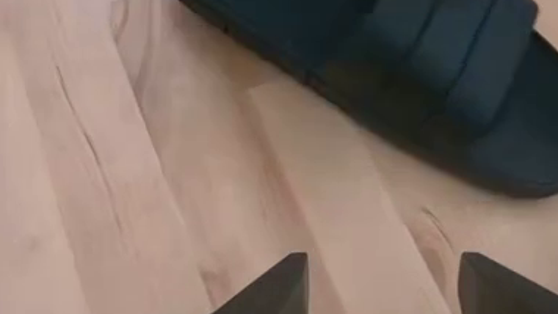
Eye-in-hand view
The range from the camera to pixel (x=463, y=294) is 96 mm.
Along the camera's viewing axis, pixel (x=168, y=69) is 254 mm out.
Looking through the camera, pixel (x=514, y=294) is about 77 mm away.
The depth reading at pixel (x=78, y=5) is 274 mm.
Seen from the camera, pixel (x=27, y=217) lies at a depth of 224 mm.
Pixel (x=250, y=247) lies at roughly 213 mm from the camera.
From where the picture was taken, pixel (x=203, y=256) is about 213 mm away.
